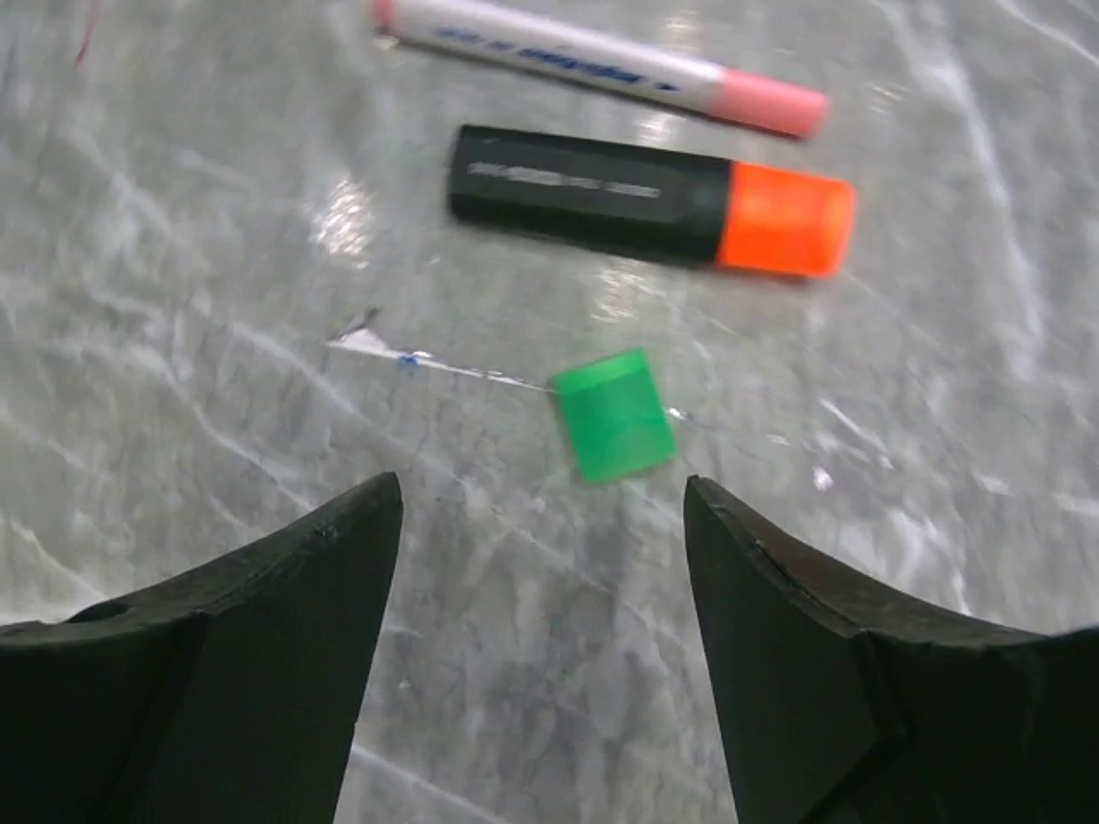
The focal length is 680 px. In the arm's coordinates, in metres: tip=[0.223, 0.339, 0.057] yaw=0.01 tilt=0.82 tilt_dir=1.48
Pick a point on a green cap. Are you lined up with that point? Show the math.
Green cap: at (620, 433)
Spot straight below the gripper: (529, 465)
Error right in the picture ≈ 0.024 m
Error up in the picture ≈ 0.010 m
Picture right, in the arm's axes = (cos(yaw), sin(yaw)) = (cos(0.01), sin(0.01)) = (1.000, 0.010)
Picture up, in the arm's axes = (-sin(yaw), cos(yaw)) = (-0.010, 1.000)
Move = error right * picture right + error up * picture up = 0.024 * (1.000, 0.010) + 0.010 * (-0.010, 1.000) = (0.024, 0.010) m
Target = tip + move = (0.223, 0.339) + (0.024, 0.010) = (0.247, 0.349) m
Length of the move = sqrt(0.024^2 + 0.010^2) = 0.026 m
Lined up (within 0.02 m)? 0.026 >= 0.02, so no
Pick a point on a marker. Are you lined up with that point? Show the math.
Marker: at (593, 55)
Spot straight below the gripper: (529, 465)
Error right in the picture ≈ 0.017 m
Error up in the picture ≈ 0.109 m
Picture right, in the arm's axes = (cos(yaw), sin(yaw)) = (cos(0.01), sin(0.01)) = (1.000, 0.010)
Picture up, in the arm's axes = (-sin(yaw), cos(yaw)) = (-0.010, 1.000)
Move = error right * picture right + error up * picture up = 0.017 * (1.000, 0.010) + 0.109 * (-0.010, 1.000) = (0.016, 0.109) m
Target = tip + move = (0.223, 0.339) + (0.016, 0.109) = (0.239, 0.448) m
Length of the move = sqrt(0.016^2 + 0.109^2) = 0.110 m
Lined up (within 0.02 m)? 0.110 >= 0.02, so no
